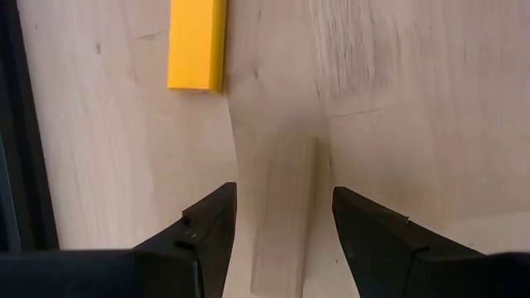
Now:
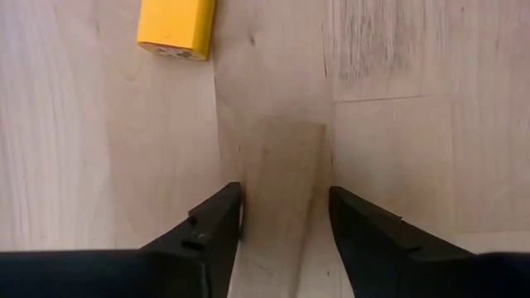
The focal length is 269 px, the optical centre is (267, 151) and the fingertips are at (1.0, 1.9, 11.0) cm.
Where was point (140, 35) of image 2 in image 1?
[169, 83]
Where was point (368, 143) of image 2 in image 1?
[359, 147]
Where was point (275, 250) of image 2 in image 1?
[284, 241]
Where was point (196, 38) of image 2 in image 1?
[211, 81]
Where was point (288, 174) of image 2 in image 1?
[291, 179]
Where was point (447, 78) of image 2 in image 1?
[423, 87]
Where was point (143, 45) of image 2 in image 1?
[172, 90]
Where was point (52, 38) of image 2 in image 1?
[104, 90]
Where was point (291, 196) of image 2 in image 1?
[294, 197]
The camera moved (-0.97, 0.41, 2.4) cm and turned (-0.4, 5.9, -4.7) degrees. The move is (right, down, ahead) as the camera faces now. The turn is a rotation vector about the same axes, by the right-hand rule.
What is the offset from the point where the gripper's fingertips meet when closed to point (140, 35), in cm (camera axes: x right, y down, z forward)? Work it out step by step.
In image 1: (169, 83)
Lens distortion: small
Without the rotation = (169, 83) rotated by (0.4, -5.9, 4.7) degrees = (142, 69)
Shift in y = 69 - 35 = 34 px
Pixels from centre = 69 - 151 = -82 px
Depth = (focal length * move down - pixels from centre * move ahead) / shift = (269 * 0.41 - (-82) * 2.4) / 34 = (110.29 - (-196.8)) / 34 = 307.09 / 34 = 9.0 cm
Right of the camera = (x - centre x) * depth / focal length = (140 - 267) * 9.0 / 269 = -4.2 cm
Down from the camera = (y - centre y) * depth / focal length = (35 - 151) * 9.0 / 269 = -3.9 cm
From the fingertips = (right, down, depth) - fingertips = (-4.2, -3.9, 9.0) - (1.0, 1.9, 11.0) = (-5.2, -5.8, -2.0) cm
Would closing now pinch that exact spot? no
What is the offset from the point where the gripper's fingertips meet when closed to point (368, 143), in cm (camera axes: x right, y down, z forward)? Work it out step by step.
In image 1: (359, 147)
Lens distortion: small
Without the rotation = (359, 147) rotated by (0.4, -5.9, 4.7) degrees = (329, 151)
Shift in x = 329 - 368 = -39 px
Pixels from centre = 329 - 267 = 62 px
Depth = (focal length * move right - pixels from centre * move ahead) / shift = (269 * (-0.97) - 62 * 2.4) / (-39) = (-260.93 - 148.8) / (-39) = -409.73 / (-39) = 10.5 cm
Right of the camera = (x - centre x) * depth / focal length = (368 - 267) * 10.5 / 269 = 3.9 cm
Down from the camera = (y - centre y) * depth / focal length = (143 - 151) * 10.5 / 269 = -0.3 cm
From the fingertips = (right, down, depth) - fingertips = (3.9, -0.3, 10.5) - (1.0, 1.9, 11.0) = (2.9, -2.2, -0.5) cm
Would closing now pinch that exact spot? no
